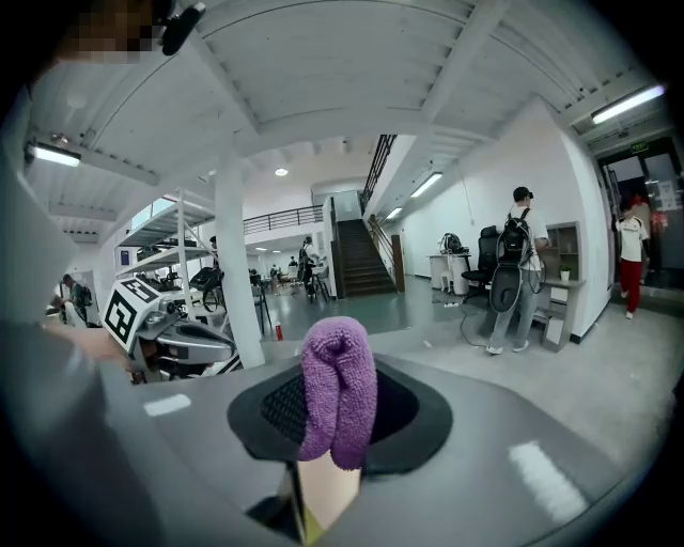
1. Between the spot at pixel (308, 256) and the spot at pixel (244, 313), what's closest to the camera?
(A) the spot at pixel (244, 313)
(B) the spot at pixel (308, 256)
A
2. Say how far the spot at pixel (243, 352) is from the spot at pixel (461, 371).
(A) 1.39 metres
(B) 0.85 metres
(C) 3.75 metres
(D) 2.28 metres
D
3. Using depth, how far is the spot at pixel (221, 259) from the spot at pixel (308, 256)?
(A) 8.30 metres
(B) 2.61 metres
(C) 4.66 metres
B
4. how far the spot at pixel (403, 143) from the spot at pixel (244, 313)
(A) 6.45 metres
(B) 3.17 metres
B
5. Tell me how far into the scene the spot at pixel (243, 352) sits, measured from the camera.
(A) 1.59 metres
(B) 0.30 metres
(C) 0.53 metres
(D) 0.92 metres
A
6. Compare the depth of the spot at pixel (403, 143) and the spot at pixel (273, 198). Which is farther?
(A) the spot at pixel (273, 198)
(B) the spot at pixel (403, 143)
A
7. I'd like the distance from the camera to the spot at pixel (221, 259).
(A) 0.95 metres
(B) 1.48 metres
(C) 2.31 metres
B
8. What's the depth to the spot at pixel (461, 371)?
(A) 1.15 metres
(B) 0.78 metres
A
